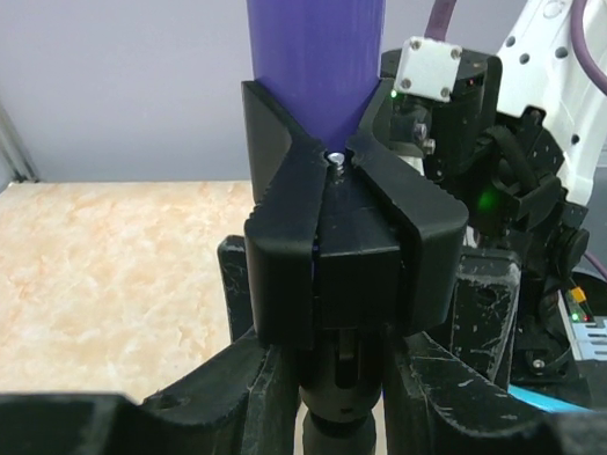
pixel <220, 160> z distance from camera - 82 centimeters
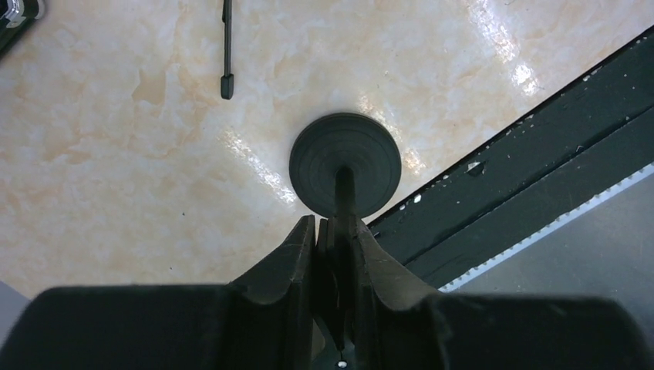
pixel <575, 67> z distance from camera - 30 centimeters
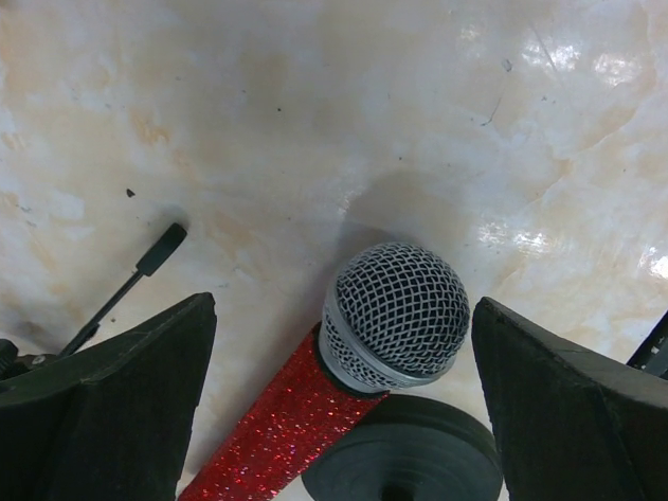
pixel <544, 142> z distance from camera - 15 centimeters
